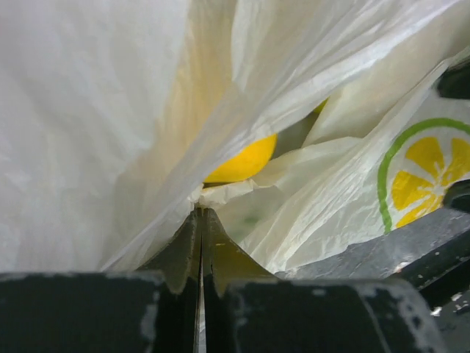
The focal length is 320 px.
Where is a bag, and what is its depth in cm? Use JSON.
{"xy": [352, 187], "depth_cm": 14.2}
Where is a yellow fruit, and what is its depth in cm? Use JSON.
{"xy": [246, 165], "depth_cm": 13.5}
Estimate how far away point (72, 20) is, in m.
0.145
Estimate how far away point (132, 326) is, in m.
0.030
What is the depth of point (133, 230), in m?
0.154
